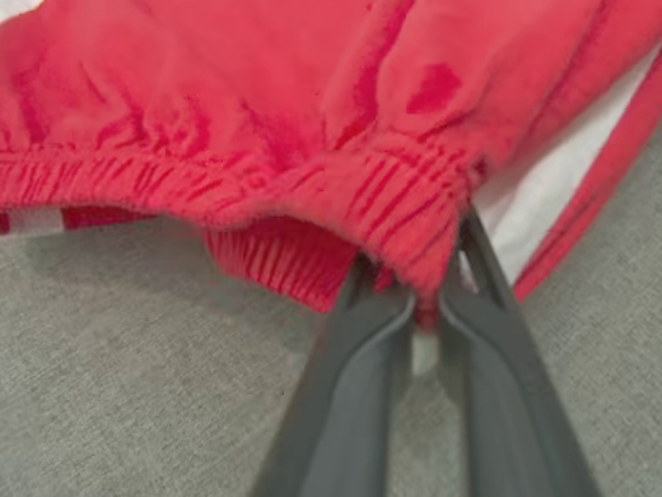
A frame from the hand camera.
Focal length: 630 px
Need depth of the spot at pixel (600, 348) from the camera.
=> 18.8 cm
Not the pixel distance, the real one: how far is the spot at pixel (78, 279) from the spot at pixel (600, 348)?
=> 16.7 cm
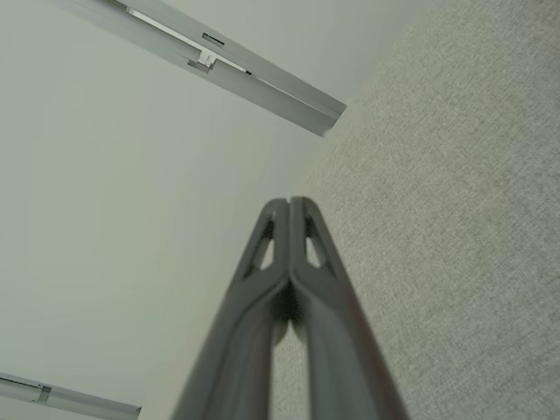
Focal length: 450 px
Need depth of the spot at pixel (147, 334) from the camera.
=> 109.3 cm
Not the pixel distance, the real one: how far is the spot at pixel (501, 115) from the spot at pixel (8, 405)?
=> 134.3 cm
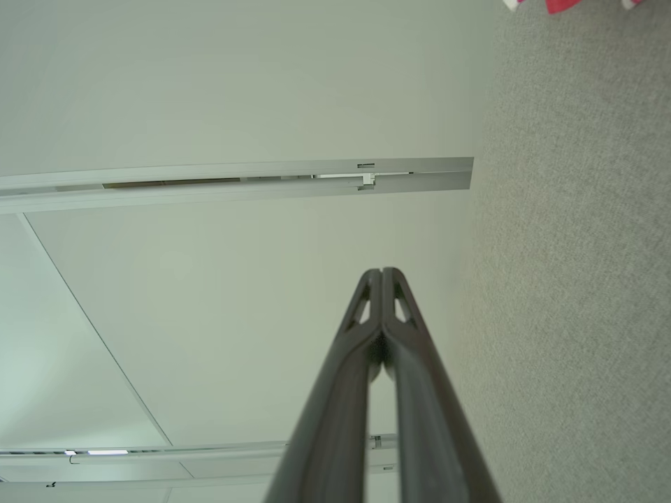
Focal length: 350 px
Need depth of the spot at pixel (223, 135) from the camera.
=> 68.8 cm
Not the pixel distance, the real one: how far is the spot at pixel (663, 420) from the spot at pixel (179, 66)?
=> 75.3 cm
